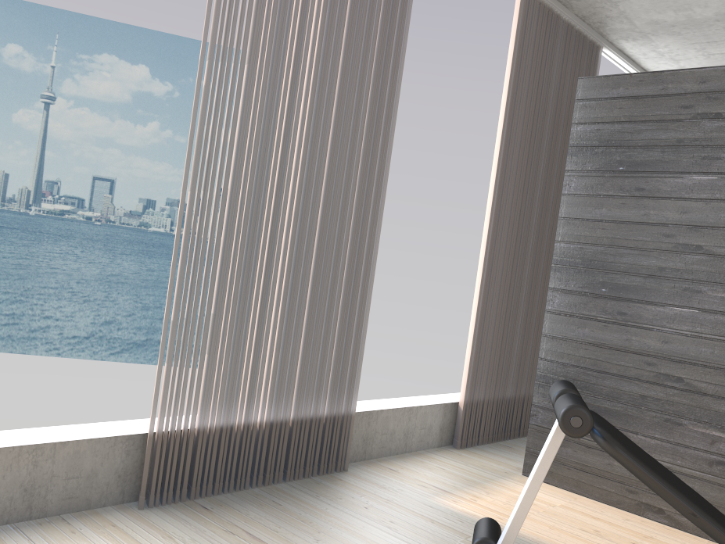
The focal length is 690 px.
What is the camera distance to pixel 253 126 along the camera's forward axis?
2736 millimetres

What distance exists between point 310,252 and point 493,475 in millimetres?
1579

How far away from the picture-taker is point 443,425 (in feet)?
13.3

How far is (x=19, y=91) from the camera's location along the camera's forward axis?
95.7 feet

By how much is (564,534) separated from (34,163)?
30886 mm

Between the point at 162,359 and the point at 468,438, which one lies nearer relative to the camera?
the point at 162,359

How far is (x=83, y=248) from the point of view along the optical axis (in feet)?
99.2

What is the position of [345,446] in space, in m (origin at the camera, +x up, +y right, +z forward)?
(-0.84, -0.08, 3.33)

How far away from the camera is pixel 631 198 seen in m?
3.42

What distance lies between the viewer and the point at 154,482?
259 cm

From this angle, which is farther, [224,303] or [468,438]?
[468,438]

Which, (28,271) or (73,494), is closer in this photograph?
(73,494)

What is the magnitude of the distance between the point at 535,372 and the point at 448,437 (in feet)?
2.90

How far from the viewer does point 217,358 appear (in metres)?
2.73

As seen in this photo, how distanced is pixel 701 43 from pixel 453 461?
3204 mm

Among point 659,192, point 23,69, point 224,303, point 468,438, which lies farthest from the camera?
point 23,69

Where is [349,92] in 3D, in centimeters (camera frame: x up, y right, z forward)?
(80, -6, 309)

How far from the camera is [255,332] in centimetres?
291

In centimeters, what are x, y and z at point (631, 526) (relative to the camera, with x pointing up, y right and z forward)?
(-115, 121, 310)

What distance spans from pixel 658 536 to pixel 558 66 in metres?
2.85

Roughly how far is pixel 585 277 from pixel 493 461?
1.17m

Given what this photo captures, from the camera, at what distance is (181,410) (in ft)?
8.67

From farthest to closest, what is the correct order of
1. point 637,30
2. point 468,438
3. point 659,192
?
point 637,30 > point 468,438 > point 659,192
